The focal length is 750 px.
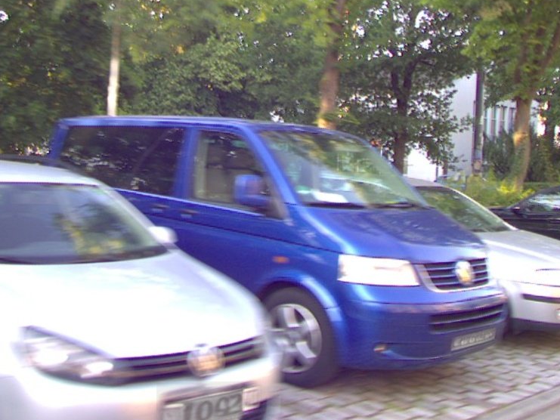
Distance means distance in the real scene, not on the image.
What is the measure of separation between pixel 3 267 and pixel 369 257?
2.49 metres

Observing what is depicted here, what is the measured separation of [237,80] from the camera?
117 ft

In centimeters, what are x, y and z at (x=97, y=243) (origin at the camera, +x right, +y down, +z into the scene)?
(-107, 19, 427)

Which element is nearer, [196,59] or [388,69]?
[388,69]

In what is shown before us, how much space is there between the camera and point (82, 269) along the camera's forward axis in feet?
12.3

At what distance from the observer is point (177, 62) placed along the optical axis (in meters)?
38.6

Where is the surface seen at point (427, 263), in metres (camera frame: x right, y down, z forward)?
(0.96, 0.34, 5.25)

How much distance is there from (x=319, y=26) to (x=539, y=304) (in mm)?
5087

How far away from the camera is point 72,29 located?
1633 cm

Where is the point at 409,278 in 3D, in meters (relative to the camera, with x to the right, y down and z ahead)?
(0.85, 0.44, 5.27)

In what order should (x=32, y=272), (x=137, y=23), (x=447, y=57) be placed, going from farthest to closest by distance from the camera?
1. (x=447, y=57)
2. (x=137, y=23)
3. (x=32, y=272)

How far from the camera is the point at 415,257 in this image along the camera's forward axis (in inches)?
204

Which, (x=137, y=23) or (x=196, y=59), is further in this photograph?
(x=196, y=59)

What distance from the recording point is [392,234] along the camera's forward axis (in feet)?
17.3

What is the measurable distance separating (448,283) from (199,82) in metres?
32.1

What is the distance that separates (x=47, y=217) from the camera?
5.45 metres

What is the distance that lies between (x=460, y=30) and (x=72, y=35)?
38.6 ft

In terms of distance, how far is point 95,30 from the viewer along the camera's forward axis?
16.4m

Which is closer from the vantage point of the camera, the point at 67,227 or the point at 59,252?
the point at 59,252

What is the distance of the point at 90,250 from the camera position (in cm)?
423

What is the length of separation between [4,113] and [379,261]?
12.4 meters

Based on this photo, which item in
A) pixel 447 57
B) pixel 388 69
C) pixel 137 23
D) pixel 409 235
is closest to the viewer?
pixel 409 235

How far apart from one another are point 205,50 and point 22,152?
3157 centimetres
